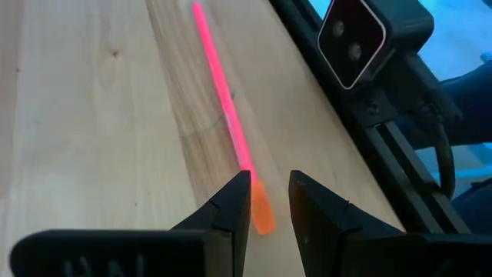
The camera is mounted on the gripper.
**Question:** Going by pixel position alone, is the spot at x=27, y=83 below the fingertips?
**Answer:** No.

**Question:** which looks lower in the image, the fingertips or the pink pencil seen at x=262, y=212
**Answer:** The pink pencil seen at x=262, y=212.

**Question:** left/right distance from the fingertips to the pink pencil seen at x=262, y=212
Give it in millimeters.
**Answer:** Left: 3 mm.

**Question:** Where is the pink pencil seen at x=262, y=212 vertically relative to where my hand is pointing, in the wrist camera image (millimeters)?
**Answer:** Down: 20 mm.

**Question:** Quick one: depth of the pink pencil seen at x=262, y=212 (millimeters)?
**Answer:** 124 mm.

